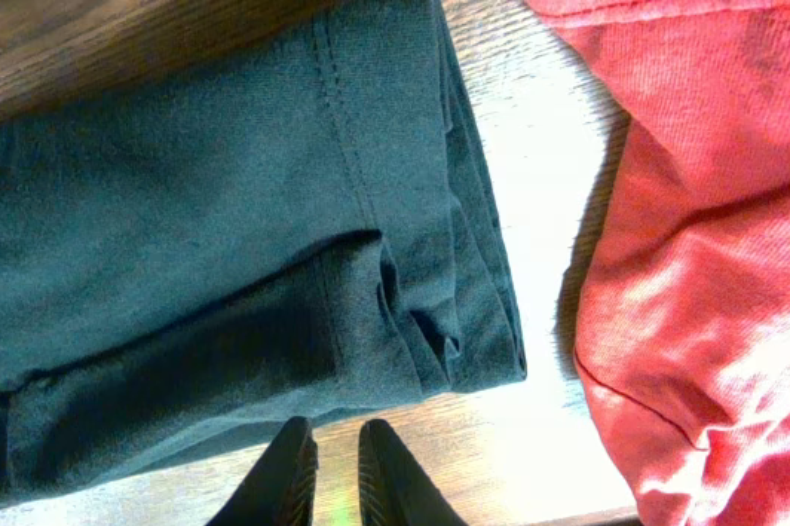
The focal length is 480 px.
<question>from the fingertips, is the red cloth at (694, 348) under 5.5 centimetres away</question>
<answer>Nope.</answer>
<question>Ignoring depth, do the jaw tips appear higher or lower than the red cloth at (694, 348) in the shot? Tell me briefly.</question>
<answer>In the shot, the jaw tips appear lower than the red cloth at (694, 348).</answer>
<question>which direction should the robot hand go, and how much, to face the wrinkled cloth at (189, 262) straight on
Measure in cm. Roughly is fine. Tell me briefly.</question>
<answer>It needs 5 centimetres to the left and 1 centimetre up.</answer>
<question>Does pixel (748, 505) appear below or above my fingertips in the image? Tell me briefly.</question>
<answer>Pixel (748, 505) appears below the fingertips in the image.</answer>
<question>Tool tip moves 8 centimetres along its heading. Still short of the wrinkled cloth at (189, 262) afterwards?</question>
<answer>Nope.</answer>
